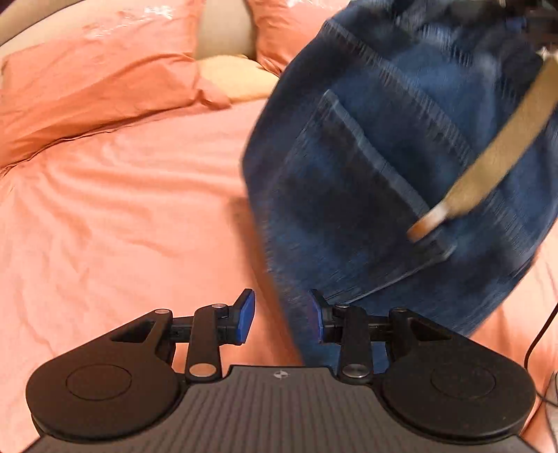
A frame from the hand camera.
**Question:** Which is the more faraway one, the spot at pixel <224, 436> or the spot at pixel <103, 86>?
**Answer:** The spot at pixel <103, 86>

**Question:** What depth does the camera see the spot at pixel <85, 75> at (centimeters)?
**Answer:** ~38.0 cm

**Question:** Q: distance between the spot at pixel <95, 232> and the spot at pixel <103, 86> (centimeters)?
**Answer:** ~36.8 cm

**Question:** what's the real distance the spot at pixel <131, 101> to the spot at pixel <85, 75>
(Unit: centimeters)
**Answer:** ~14.5 cm

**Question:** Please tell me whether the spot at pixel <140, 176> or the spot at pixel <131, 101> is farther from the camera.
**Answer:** The spot at pixel <131, 101>

